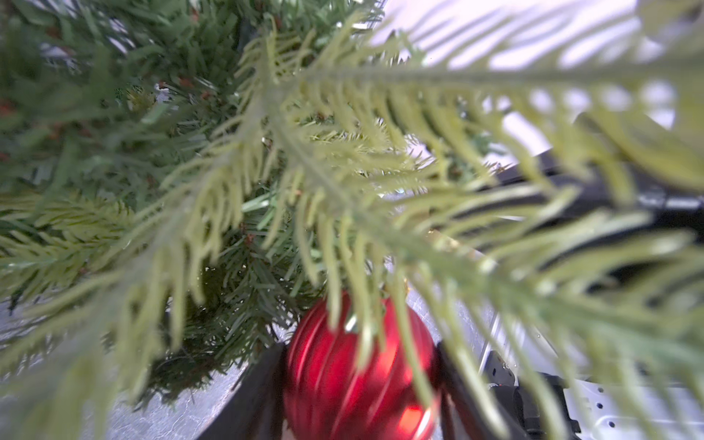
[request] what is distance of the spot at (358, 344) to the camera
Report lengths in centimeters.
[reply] around 6.9 cm
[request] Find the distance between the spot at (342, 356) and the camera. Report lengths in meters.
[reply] around 0.067 m
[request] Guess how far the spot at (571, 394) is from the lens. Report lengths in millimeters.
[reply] around 345 mm
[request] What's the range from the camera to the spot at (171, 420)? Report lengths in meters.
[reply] around 0.248 m
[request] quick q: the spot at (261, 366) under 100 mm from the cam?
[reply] yes
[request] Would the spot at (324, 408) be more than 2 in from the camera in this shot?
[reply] yes
